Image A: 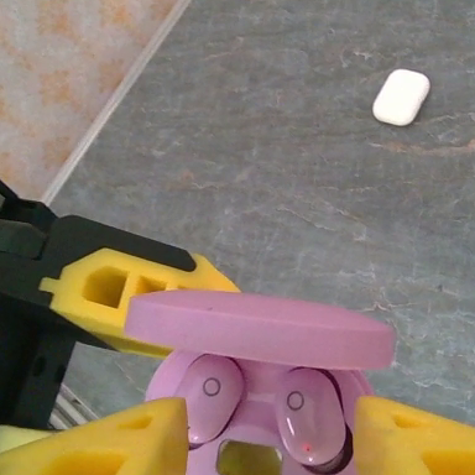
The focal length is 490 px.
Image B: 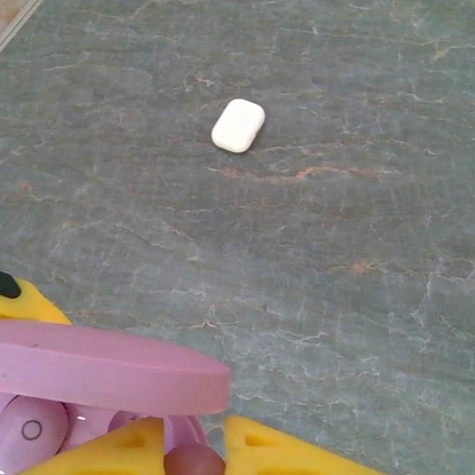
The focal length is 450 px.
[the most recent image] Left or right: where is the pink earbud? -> Left.
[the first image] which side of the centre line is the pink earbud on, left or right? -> Right.
